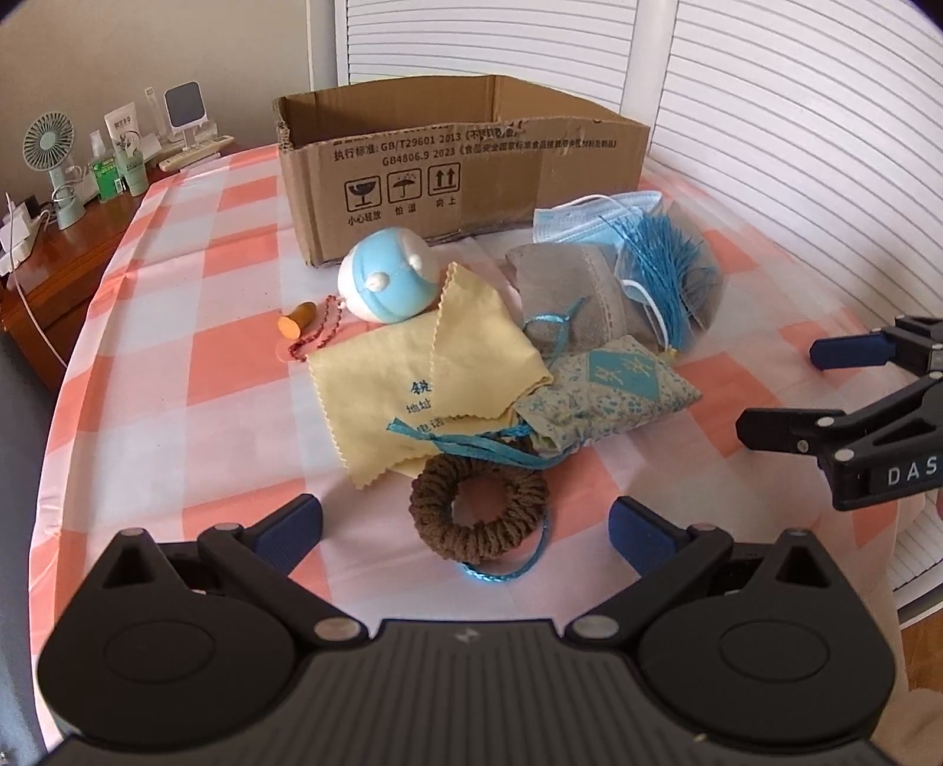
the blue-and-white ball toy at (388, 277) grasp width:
4.8 cm
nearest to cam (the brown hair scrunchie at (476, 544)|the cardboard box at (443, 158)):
the brown hair scrunchie
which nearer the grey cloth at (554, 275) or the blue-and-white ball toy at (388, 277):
the blue-and-white ball toy
